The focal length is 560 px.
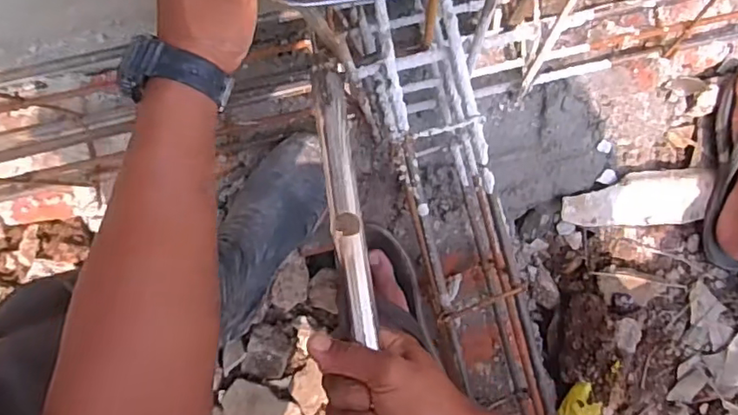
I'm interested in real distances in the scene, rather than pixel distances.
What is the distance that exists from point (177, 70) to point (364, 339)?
0.23 metres

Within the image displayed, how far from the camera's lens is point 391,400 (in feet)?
1.28

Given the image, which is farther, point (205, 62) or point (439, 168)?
point (439, 168)

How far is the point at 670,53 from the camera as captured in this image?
2.096 feet

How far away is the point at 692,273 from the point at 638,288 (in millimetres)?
76

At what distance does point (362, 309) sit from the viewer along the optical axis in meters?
0.44

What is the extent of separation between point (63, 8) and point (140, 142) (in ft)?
0.83

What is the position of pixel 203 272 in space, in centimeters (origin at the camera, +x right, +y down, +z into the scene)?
(-10.2, 4.0, 37.7)

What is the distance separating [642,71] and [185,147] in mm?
572

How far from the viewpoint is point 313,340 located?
0.42 m

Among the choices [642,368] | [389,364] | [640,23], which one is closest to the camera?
[389,364]

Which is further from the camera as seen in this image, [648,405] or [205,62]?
[648,405]

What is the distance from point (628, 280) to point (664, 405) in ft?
0.64

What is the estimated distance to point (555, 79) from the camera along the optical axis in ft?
2.18

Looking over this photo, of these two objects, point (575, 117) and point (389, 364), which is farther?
point (575, 117)

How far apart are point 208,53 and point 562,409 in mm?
640

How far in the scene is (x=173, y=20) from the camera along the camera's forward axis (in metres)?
0.39

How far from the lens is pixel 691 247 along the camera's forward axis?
70.3 cm

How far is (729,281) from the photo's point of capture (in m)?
0.69

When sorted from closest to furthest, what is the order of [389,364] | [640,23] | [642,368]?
[389,364] < [640,23] < [642,368]

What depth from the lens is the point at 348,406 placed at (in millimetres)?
415

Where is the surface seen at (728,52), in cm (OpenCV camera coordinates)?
(47.1, -20.3, 66.9)

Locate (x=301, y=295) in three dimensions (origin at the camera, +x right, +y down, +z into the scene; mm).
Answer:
(-82, 111, 743)
